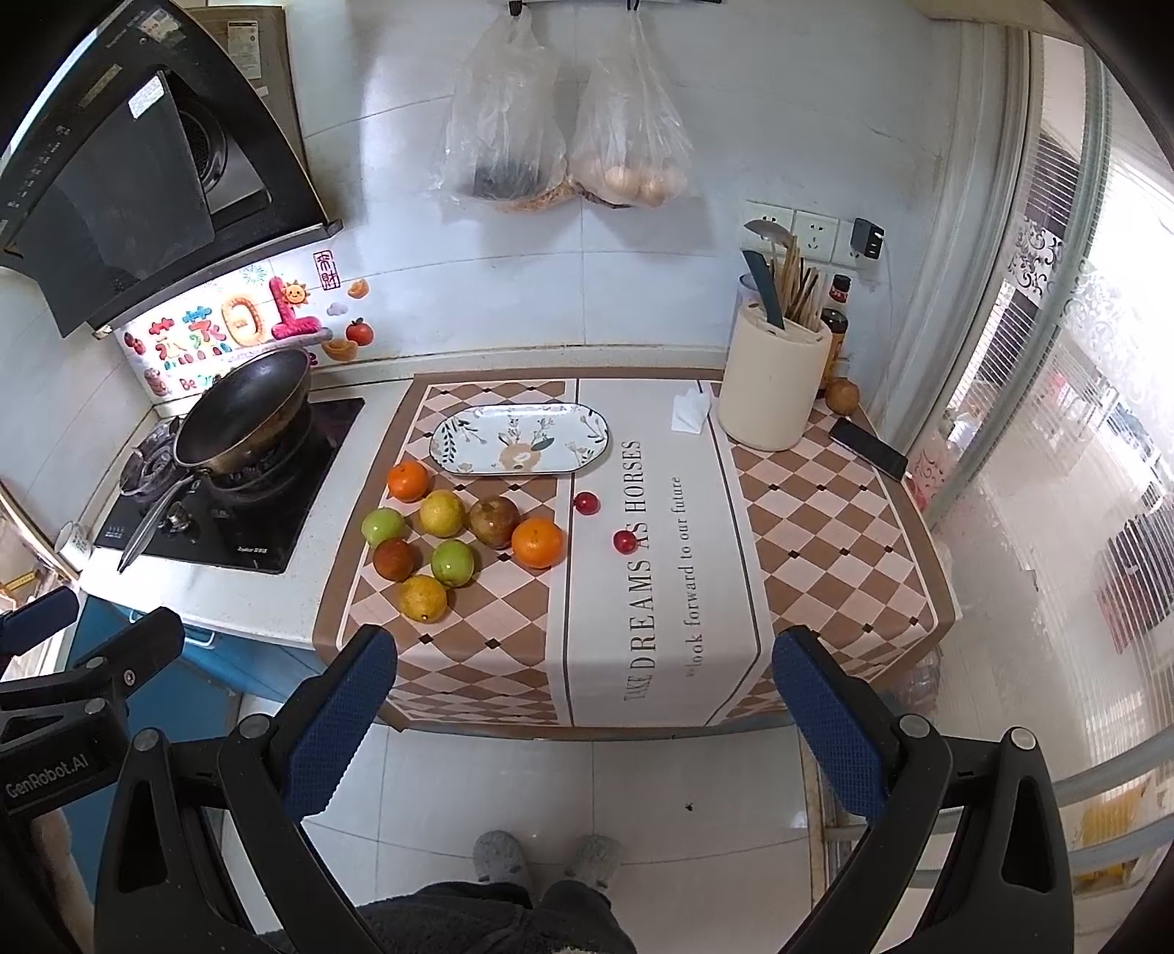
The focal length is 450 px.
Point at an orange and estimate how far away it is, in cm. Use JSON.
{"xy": [536, 541], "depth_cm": 53.5}
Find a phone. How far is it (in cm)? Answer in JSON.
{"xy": [886, 459], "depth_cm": 65.8}
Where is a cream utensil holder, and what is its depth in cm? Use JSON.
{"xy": [772, 365], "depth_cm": 57.7}
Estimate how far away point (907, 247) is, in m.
0.585
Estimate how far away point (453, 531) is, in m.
0.570
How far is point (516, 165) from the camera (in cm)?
46.7
